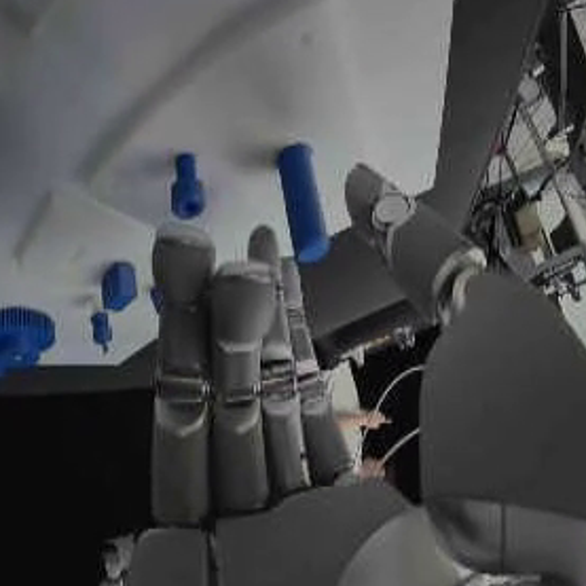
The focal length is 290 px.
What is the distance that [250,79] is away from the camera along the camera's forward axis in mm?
98

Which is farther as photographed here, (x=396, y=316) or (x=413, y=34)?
(x=396, y=316)

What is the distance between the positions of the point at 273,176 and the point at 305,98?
4.4cm

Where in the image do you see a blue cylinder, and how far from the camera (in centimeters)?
[301,199], 12.4 centimeters

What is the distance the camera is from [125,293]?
6.10 inches

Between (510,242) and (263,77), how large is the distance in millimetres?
1365

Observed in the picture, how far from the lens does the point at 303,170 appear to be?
12.7cm

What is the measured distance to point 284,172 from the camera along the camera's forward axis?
0.427 ft

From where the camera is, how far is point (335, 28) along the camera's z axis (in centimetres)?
8.8

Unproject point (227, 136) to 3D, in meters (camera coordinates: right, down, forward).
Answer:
(-0.030, -0.054, 0.118)

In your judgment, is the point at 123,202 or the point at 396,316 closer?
the point at 123,202

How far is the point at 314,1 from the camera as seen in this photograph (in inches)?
3.09

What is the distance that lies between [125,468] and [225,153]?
0.880 meters

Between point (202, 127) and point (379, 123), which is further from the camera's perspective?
point (379, 123)

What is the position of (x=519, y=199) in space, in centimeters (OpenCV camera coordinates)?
(99.5, -36.3, 98.0)

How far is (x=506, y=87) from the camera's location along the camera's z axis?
0.125m

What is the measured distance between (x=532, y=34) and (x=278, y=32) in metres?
0.134

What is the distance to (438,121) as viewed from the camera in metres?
0.146
